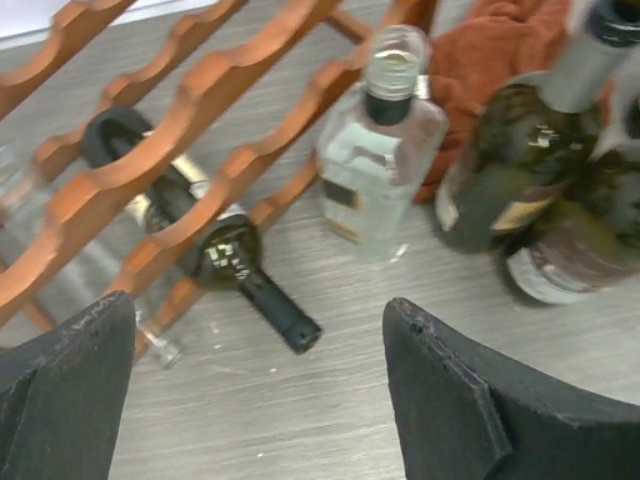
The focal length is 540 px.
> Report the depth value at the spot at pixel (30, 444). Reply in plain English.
The depth of the spot at pixel (30, 444) is 8.0 centimeters.
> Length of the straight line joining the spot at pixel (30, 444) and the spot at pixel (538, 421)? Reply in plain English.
As the crow flies, the spot at pixel (30, 444) to the spot at pixel (538, 421) is 7.3 centimeters.
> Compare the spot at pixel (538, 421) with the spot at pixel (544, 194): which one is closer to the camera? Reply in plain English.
Weighing the spot at pixel (538, 421) against the spot at pixel (544, 194) for camera distance, the nearer is the spot at pixel (538, 421).
